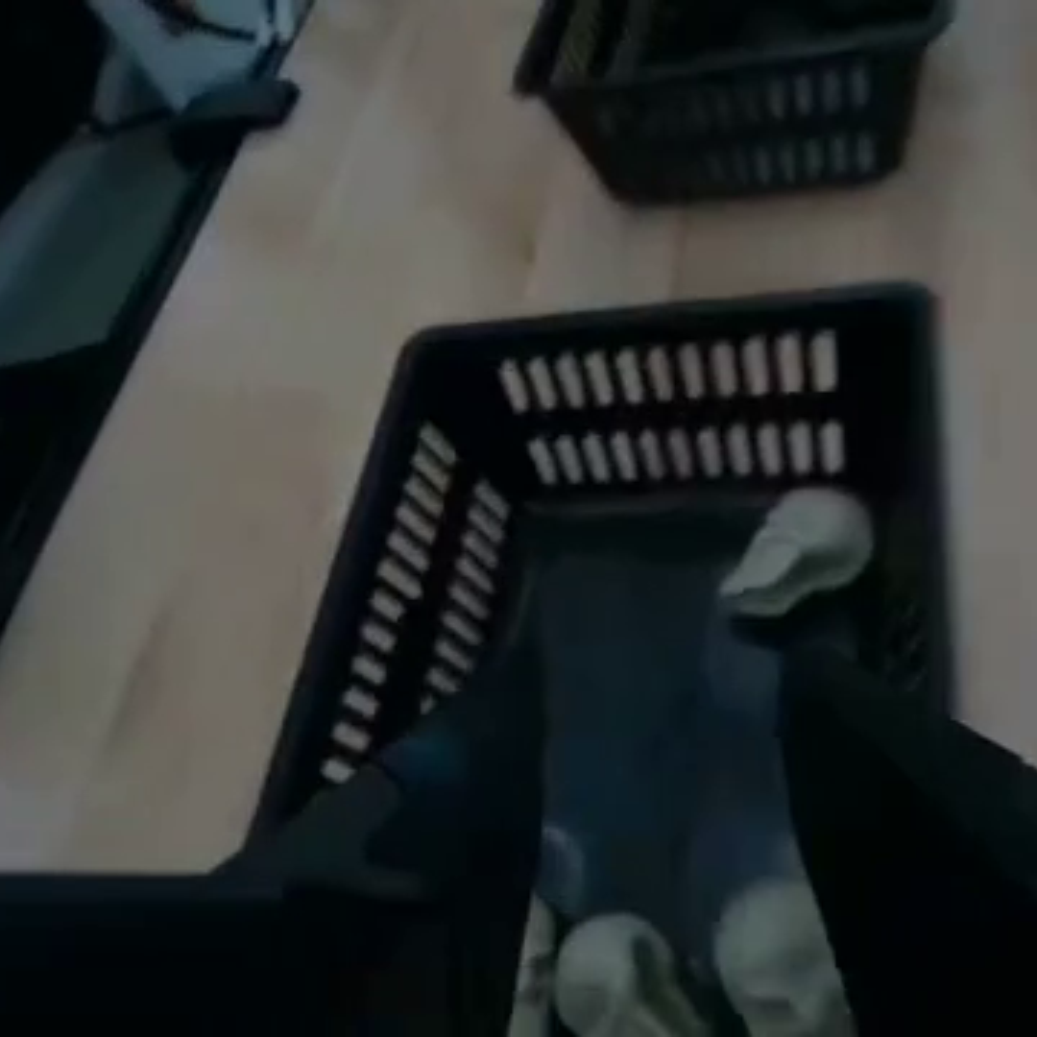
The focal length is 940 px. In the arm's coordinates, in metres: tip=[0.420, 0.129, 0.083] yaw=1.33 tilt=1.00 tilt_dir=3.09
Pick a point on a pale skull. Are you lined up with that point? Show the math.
Pale skull: pixel (773, 954)
Spot straight below the gripper: (758, 878)
Gap right in the picture ≈ 0.004 m
Gap up in the picture ≈ -0.019 m
Picture right, in the arm's axes = (cos(yaw), sin(yaw)) = (cos(1.33), sin(1.33)) = (0.238, 0.971)
Picture up, in the arm's axes = (-sin(yaw), cos(yaw)) = (-0.971, 0.238)
Move = gap right * picture right + gap up * picture up = 0.004 * (0.238, 0.971) + (-0.019) * (-0.971, 0.238) = (0.019, -0.001) m
New position = tip + move = (0.420, 0.129) + (0.019, -0.001) = (0.439, 0.128) m
Distance to move = sqrt(0.019^2 + (-0.001)^2) = 0.019 m
Lined up (within 0.02 m)? 0.019 < 0.02, so yes
